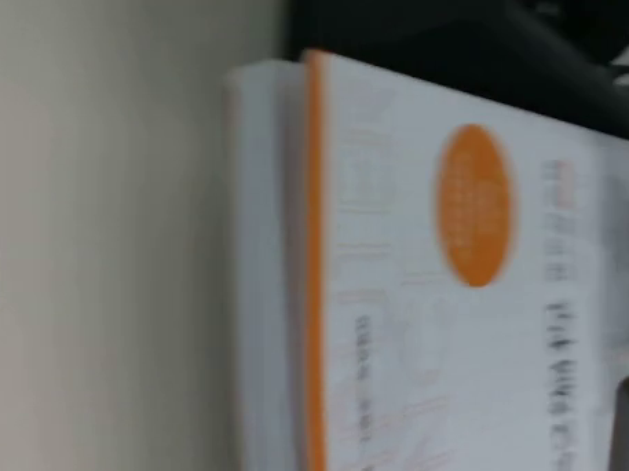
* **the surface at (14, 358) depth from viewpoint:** 236 millimeters
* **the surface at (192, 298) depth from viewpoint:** 284 millimeters
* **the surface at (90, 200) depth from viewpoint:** 259 millimeters
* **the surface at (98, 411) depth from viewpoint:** 253 millimeters
